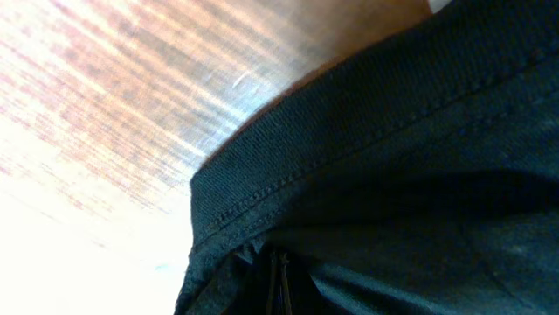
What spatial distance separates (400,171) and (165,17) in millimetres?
73

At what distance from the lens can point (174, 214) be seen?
0.105m

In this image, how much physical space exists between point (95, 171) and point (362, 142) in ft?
0.319

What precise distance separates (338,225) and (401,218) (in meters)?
0.019

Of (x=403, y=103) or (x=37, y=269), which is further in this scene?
(x=37, y=269)

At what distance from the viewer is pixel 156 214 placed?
108 millimetres

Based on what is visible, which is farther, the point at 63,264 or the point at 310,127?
the point at 63,264

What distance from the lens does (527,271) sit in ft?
0.271

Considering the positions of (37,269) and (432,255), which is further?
(37,269)

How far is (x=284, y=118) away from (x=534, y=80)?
56 millimetres

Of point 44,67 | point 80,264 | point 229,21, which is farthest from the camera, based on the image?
point 80,264

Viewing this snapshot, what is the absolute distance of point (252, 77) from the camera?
0.235 feet

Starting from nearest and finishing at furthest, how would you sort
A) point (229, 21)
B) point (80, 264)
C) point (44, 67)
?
point (229, 21), point (44, 67), point (80, 264)

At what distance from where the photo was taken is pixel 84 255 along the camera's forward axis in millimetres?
139

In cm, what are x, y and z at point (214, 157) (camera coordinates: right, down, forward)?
(-2.0, 0.0, 8.8)

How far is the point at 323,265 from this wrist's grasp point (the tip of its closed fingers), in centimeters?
1.6

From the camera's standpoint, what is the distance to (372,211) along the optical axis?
87 millimetres

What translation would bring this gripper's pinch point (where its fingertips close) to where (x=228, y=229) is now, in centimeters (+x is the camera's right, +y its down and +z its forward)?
(-1.7, -0.9, 0.2)

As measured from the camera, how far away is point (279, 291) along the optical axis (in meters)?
0.070

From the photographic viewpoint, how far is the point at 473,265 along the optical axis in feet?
0.279

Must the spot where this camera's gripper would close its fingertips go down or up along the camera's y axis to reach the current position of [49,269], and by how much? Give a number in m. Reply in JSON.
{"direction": "down", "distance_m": 0.029}

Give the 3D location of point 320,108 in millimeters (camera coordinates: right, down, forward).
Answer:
(11, -13, 74)

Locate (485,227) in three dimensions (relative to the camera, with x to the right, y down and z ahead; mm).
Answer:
(58, 20, 80)

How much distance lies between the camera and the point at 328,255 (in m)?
0.093

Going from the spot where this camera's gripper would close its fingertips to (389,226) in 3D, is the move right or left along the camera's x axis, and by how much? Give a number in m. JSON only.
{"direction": "right", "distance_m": 0.034}

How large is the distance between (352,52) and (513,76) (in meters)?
0.035
